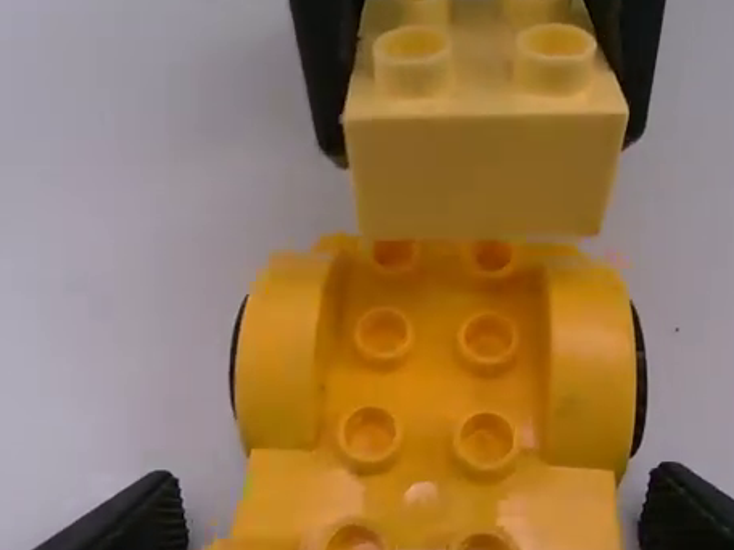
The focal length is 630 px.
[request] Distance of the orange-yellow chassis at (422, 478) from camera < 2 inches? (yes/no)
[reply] No.
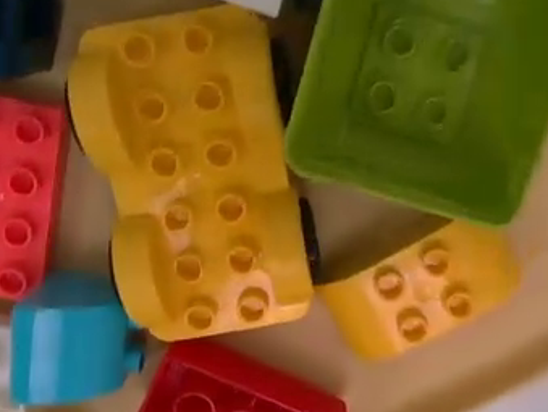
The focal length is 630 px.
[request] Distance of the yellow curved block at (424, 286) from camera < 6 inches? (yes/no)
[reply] No.
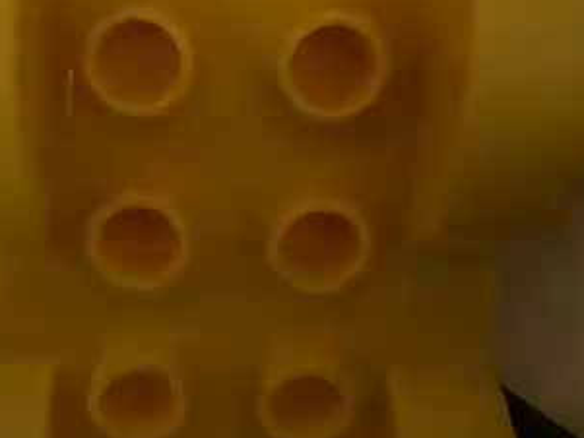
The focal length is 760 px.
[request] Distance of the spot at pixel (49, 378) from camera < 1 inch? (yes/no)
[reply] No.
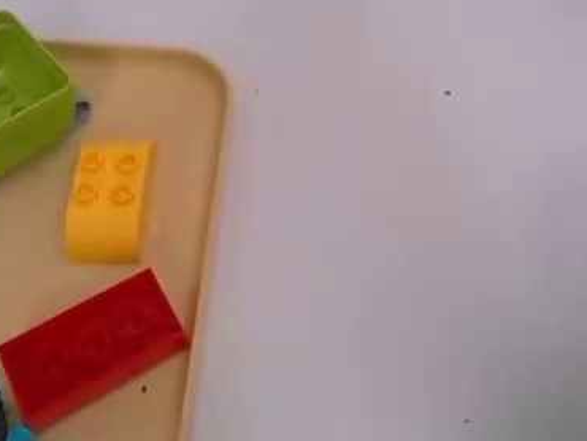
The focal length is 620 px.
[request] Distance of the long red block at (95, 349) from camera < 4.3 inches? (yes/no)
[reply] No.
